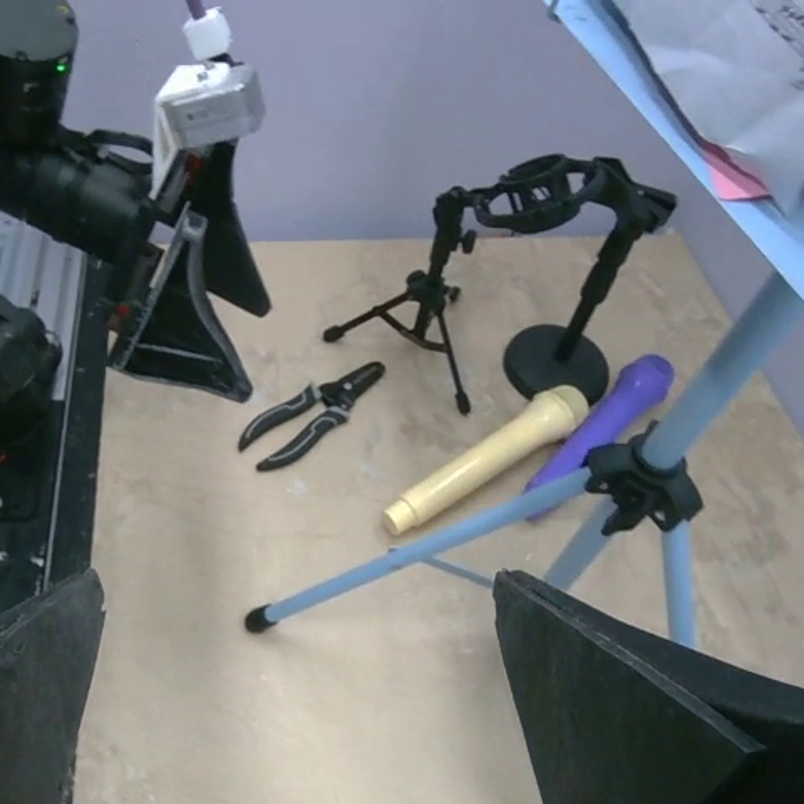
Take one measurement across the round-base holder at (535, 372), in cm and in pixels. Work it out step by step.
True span ≈ 10.8 cm
Edges: (505, 357), (608, 368)
Span in the image = √((608 − 505)² + (368 − 357)²) = 104 px
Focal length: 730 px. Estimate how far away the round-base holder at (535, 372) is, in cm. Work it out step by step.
Depth = focal length × true span ÷ span in the image = 730 × 10.8 ÷ 104 = 75.8 cm
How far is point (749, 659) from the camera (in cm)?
59.6
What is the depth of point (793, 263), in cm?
19.8
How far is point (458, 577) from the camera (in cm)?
62.6
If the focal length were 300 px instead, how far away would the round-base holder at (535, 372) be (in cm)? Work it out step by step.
Depth = focal length × true span ÷ span in the image = 300 × 10.8 ÷ 104 = 31.2 cm
